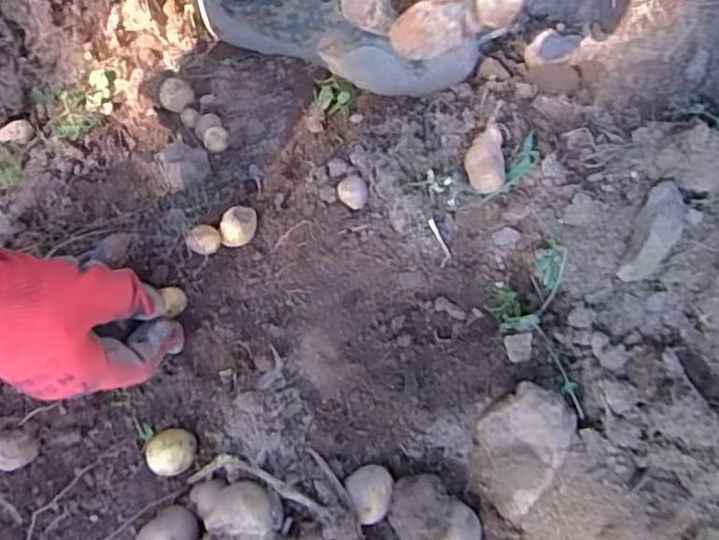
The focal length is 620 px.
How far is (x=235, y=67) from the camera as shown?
497 mm

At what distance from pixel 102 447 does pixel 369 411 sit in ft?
0.532

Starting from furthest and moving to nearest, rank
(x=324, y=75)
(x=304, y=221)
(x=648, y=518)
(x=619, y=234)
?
(x=324, y=75)
(x=304, y=221)
(x=619, y=234)
(x=648, y=518)

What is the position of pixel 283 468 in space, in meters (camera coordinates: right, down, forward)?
(-0.044, 0.115, 0.359)

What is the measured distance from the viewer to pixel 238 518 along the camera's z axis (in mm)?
332

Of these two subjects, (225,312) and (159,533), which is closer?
(159,533)

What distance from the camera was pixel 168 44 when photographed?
1.644 ft

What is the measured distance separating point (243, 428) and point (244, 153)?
0.679 ft

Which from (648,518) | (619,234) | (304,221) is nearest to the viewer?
(648,518)

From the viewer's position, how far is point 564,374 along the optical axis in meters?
0.358

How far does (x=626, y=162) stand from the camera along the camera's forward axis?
37.5 centimetres

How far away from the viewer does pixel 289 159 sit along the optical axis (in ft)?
1.476

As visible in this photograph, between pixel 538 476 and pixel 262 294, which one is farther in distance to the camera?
pixel 262 294

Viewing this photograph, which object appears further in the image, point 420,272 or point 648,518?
point 420,272

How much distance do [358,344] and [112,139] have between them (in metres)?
0.246

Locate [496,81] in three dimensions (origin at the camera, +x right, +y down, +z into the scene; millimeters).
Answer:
(101, -138, 455)

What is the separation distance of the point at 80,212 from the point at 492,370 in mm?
300

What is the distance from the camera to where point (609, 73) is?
45.0 centimetres

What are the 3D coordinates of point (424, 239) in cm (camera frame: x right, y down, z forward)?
(4.2, -2.0, 39.9)

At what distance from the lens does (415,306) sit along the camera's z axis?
39.9 cm

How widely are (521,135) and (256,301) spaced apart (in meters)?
0.207

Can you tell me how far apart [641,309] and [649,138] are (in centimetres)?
10.1

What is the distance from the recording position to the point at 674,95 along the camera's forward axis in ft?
1.407
